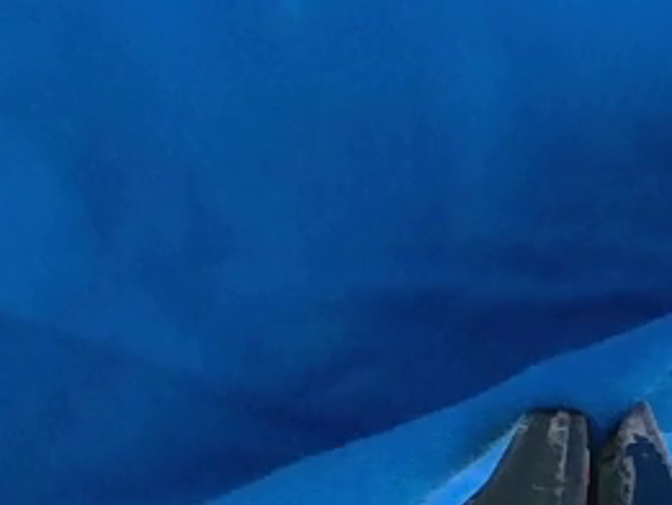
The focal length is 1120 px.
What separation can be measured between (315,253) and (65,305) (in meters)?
0.06

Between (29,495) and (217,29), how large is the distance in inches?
4.73

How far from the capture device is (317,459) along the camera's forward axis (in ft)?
0.90

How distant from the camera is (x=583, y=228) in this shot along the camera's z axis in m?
0.27

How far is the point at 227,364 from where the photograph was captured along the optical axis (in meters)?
0.28

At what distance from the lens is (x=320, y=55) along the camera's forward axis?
0.861 feet

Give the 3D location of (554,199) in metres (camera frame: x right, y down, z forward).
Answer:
(0.054, -0.013, 0.270)

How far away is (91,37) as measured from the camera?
263mm

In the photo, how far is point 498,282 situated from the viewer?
0.28 metres

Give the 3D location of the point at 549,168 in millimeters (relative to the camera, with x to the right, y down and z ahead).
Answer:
(52, -20, 268)

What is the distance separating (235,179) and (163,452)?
7.0cm

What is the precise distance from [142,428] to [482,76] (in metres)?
0.12

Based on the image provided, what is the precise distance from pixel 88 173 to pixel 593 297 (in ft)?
0.40

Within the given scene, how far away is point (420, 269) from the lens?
0.27 m

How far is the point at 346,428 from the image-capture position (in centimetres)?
28.5

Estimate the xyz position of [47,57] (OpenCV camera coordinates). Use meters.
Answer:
(-0.061, -0.042, 0.264)

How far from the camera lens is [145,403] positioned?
28.4 centimetres
